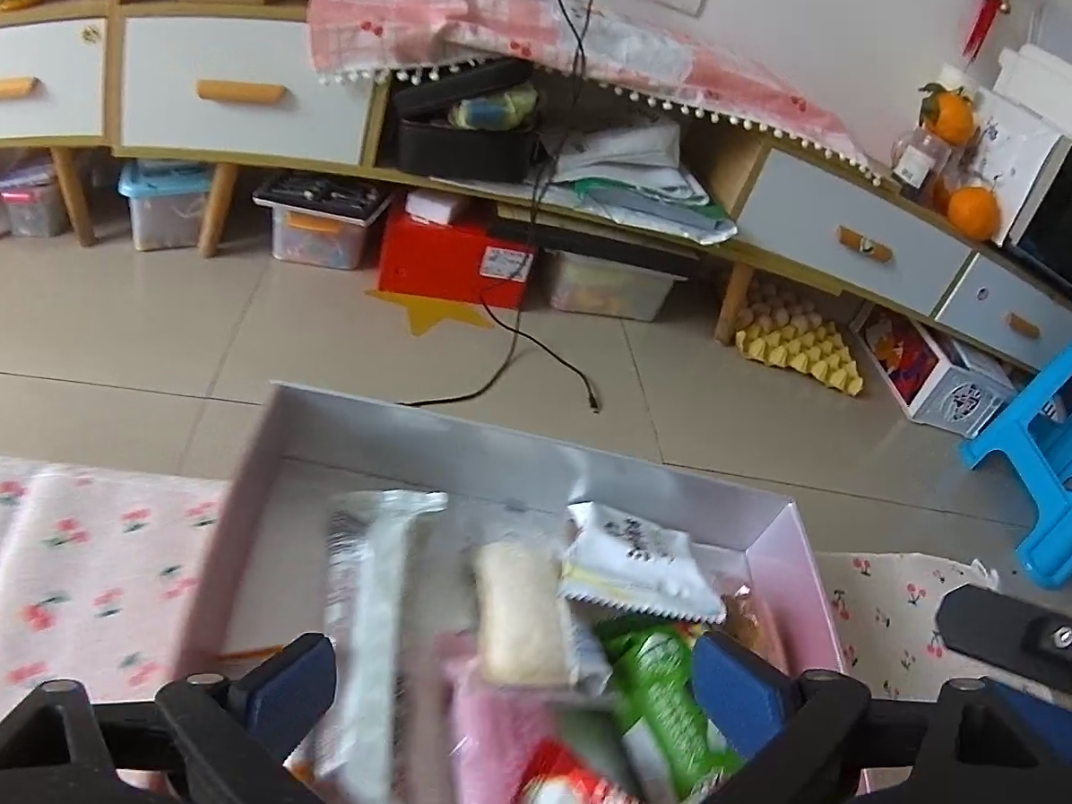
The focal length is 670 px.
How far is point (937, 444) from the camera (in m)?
1.159
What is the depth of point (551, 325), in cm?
101.5
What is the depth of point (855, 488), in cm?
97.5
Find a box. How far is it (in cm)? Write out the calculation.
Position in the image: (456, 263)
Opposite edges: (383, 241), (532, 263)
Size in pixels = sqrt((532 - 383)^2 + (263 - 241)^2) = 151 px
Actual size ≈ 22.2 cm
Distance = focal length * actual size / size in pixels = 670 * 22.2 / 151 = 98.5 cm
